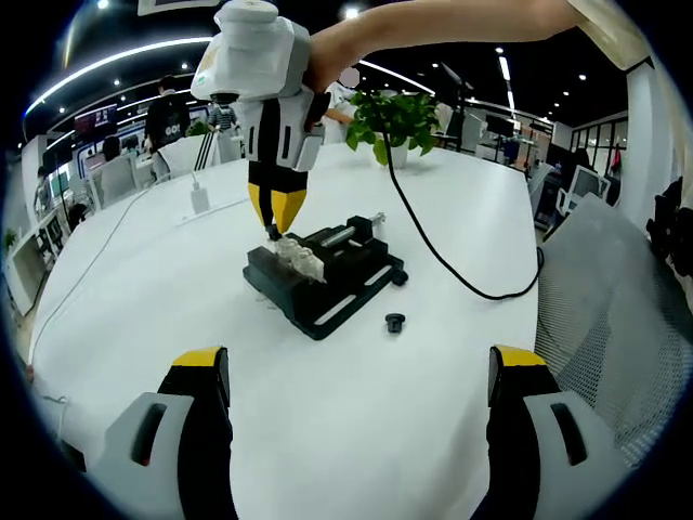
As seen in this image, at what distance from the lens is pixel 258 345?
0.583 ft

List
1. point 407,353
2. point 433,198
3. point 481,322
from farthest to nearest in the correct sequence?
point 433,198 → point 481,322 → point 407,353

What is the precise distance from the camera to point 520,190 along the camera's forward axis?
2.587 feet

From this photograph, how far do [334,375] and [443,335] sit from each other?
108 mm

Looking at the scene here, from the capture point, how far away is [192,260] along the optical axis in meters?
0.275

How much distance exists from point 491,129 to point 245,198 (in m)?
4.715

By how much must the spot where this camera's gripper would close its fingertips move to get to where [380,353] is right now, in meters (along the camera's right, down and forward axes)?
(0.019, 0.027, 0.064)

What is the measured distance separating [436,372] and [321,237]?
0.202 meters

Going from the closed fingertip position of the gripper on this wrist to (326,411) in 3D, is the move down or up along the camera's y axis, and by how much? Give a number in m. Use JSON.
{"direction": "down", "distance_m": 0.055}

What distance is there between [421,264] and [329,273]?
0.136 meters

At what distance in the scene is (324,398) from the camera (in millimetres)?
143

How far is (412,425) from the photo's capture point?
4.89 inches

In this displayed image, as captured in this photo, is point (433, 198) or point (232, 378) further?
point (433, 198)

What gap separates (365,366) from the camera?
0.554 ft

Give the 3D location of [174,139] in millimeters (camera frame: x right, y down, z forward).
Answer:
(-1865, -1174, 1615)

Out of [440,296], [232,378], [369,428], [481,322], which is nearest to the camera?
[369,428]

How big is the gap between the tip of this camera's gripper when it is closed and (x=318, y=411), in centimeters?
6.4

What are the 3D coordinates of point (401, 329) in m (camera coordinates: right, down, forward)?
(0.043, 0.070, 0.196)

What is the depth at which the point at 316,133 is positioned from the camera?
163 millimetres

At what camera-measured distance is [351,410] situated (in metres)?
0.136

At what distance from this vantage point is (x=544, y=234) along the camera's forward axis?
2.064m

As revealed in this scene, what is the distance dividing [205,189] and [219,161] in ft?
2.495

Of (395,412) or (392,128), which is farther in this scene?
(392,128)

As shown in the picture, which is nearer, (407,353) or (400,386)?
(400,386)

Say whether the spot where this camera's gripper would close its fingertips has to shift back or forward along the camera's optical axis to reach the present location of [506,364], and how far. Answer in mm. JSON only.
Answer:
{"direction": "back", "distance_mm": 38}

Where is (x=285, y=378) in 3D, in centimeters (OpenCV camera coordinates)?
(-5.4, 9.9, 15.4)

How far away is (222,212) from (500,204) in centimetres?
72.0
